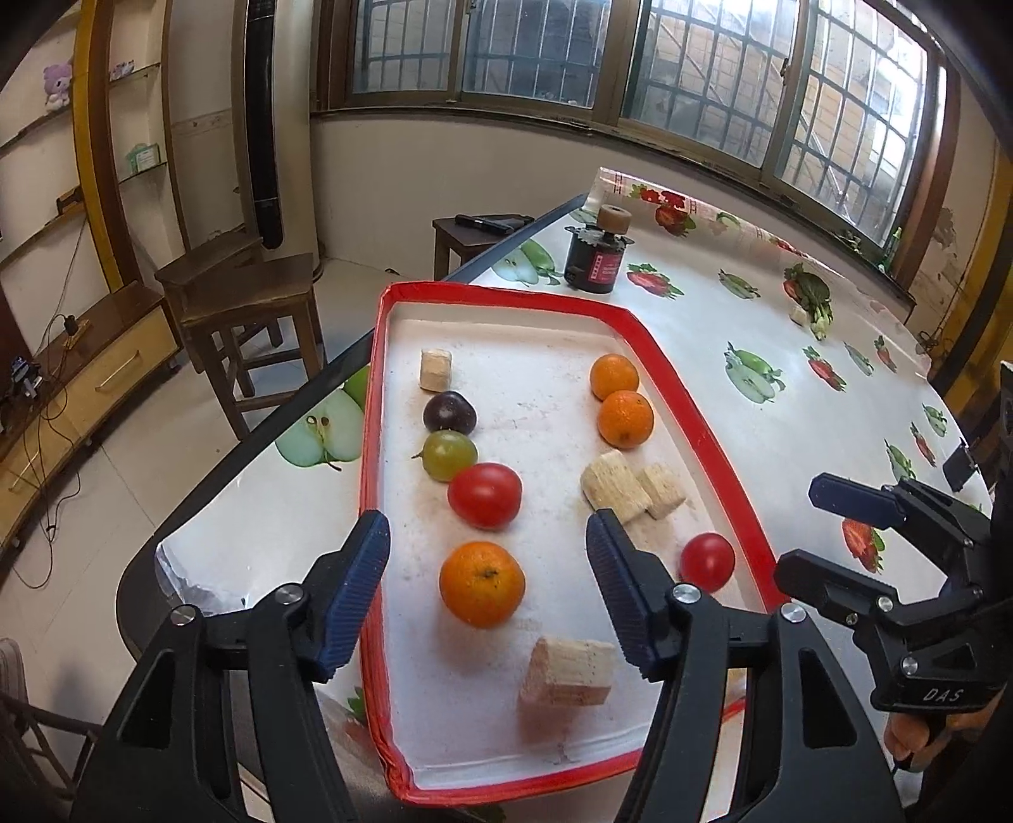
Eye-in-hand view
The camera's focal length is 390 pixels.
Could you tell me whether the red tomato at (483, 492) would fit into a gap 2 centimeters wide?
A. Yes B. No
B
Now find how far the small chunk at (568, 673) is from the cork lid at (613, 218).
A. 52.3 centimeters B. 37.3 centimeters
B
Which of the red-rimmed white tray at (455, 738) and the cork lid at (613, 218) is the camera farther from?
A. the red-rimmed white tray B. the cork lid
B
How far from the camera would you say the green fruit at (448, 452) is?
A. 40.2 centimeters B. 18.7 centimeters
B
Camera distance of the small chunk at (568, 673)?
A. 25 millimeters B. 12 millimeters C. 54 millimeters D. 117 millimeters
D
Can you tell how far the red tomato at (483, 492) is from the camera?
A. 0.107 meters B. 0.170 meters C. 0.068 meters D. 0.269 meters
B
